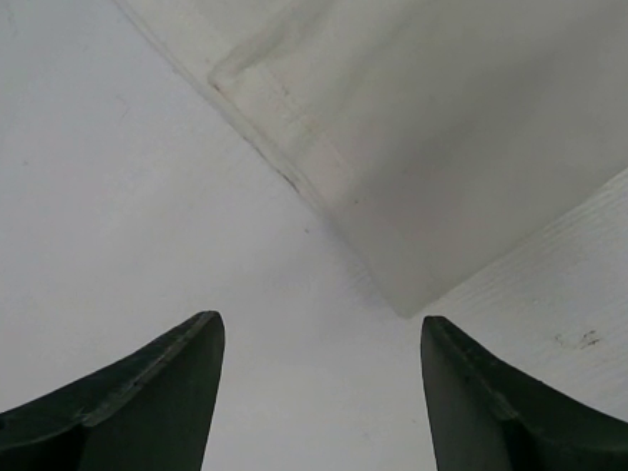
Are the camera and the spot at pixel column 379, row 218 separated by more than 29 centimeters?
Answer:
No.
how far away is the spot at pixel column 525, row 62 from the camera in this shot
Roughly is fine.
Answer:
18 centimeters.
Which is at less depth: the spot at pixel column 388, row 191 or the spot at pixel column 321, row 468?
Answer:
The spot at pixel column 388, row 191.
At what distance from the camera does the spot at pixel column 265, row 431 appear? Roughly is fine.
Answer:
27 centimeters.
Does the spot at pixel column 80, row 261 fall at a range of less than 60 centimeters from the camera?
Answer:
Yes.
How far from the camera would you say the spot at pixel column 190, row 433 is? Roughly is fine.
Answer:
12 centimeters.
what's the real distance the spot at pixel column 388, row 191 to the spot at pixel column 525, row 62
Roughly is fine.
Answer:
6 centimeters.
